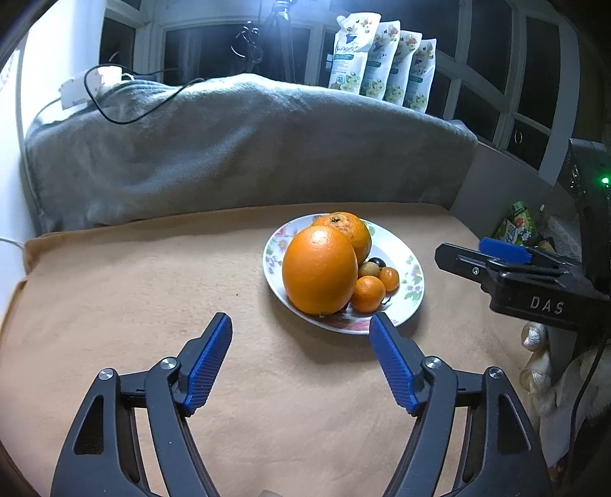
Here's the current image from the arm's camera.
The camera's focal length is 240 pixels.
Does the part of the floral white plate seen at (x=404, y=301) lie within pixel columns 0 to width / 2? Return JSON. -> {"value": "no"}
Relative to the floral white plate seen at (x=404, y=301), is the camera's pointing error a rightward one? Return JSON. -> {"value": "no"}
